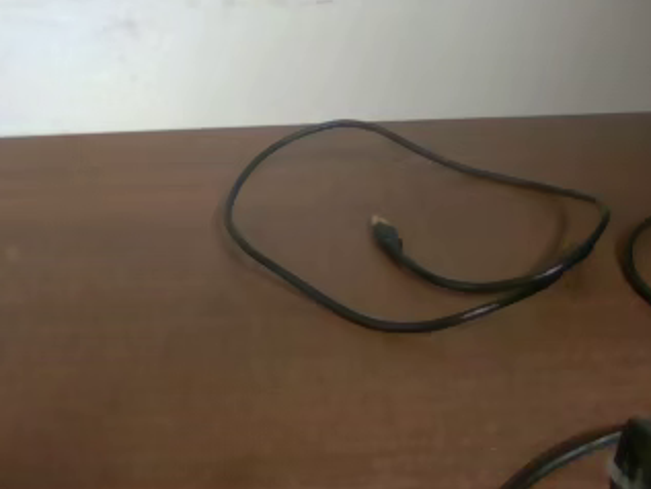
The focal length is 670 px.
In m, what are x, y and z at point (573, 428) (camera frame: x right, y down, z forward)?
(0.118, 0.087, 0.325)

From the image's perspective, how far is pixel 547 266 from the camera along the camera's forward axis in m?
0.436

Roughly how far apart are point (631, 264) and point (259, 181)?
10.77 inches

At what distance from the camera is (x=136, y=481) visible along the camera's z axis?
0.295m

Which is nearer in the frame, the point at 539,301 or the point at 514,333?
the point at 514,333

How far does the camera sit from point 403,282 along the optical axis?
42.2 centimetres

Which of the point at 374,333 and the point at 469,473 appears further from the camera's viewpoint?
the point at 374,333

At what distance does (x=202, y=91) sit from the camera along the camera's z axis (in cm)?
59.7

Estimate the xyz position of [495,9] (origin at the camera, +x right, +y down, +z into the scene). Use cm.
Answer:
(15.1, -20.9, 58.6)

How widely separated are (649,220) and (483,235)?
121mm

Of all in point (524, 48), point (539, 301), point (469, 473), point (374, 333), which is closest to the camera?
point (469, 473)

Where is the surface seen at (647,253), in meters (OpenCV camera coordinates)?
(0.213, 0.006, 0.450)

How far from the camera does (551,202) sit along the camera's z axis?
19.98 inches

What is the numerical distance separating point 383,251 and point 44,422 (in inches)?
9.10

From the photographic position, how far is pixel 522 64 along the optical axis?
0.618 meters

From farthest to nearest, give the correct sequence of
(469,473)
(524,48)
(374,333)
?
1. (524,48)
2. (374,333)
3. (469,473)

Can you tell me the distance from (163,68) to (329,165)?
6.90 inches

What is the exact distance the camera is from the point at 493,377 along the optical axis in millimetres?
353

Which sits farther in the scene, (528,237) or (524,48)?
(524,48)

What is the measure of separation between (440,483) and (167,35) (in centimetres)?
43.5

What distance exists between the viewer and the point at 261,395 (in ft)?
1.112

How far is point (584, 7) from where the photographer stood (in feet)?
1.951

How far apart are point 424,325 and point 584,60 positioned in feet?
1.225
